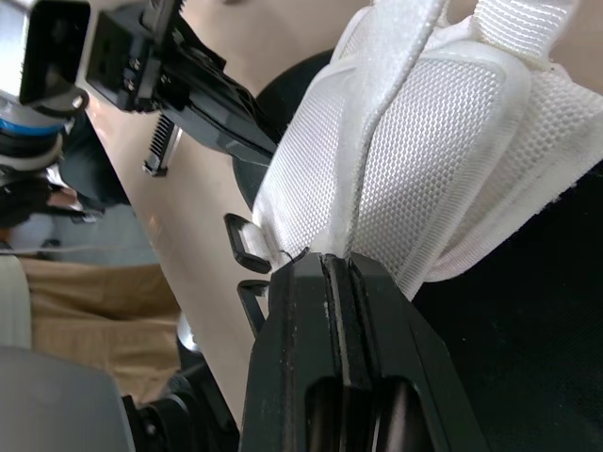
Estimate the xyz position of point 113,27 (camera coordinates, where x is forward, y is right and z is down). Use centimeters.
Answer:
(16.0, -8.3, -8.7)

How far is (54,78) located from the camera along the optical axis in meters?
0.15

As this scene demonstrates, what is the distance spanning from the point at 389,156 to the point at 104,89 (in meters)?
0.14

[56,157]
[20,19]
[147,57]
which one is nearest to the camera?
[20,19]

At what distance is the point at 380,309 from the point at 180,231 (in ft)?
0.75

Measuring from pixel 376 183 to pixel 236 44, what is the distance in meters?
0.20

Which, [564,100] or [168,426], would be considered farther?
[168,426]

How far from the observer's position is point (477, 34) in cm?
11.3

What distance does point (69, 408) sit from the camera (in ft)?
0.88

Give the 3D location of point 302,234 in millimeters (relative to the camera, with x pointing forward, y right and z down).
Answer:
(126, 0, 2)

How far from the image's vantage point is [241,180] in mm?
192

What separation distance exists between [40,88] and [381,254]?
149 millimetres

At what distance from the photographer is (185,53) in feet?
0.58

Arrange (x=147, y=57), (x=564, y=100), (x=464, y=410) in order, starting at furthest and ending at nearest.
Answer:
(x=147, y=57)
(x=564, y=100)
(x=464, y=410)

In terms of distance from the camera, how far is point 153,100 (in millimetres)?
179

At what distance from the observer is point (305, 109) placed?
14.5 centimetres

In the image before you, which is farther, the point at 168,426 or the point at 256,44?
the point at 168,426

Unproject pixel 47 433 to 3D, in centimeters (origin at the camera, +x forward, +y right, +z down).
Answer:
(24.1, -16.9, 13.6)

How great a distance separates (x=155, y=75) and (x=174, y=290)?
0.15m

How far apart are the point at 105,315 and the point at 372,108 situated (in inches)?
34.19

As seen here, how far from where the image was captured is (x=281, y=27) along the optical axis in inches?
9.02

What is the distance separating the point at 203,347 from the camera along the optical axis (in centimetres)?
23.3

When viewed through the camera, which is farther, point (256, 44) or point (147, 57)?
point (256, 44)
